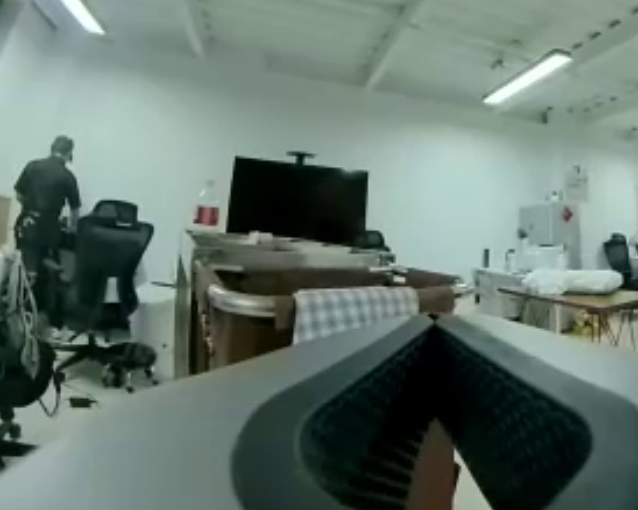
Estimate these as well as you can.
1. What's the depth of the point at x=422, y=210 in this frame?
Measured from the camera, the point at x=422, y=210 is 383.5 centimetres away.
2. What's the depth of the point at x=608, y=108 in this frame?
Measured from the camera, the point at x=608, y=108 is 342.6 centimetres away.
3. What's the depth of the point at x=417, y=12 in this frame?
Measured from the camera, the point at x=417, y=12 is 207.1 centimetres away.
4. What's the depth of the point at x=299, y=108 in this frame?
Measured from the camera, the point at x=299, y=108 is 359.2 centimetres away.
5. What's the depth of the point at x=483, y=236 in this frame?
Measured from the camera, the point at x=483, y=236 is 394.2 centimetres away.
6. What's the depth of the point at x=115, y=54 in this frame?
Measured from the camera, the point at x=115, y=54 is 325.9 centimetres away.
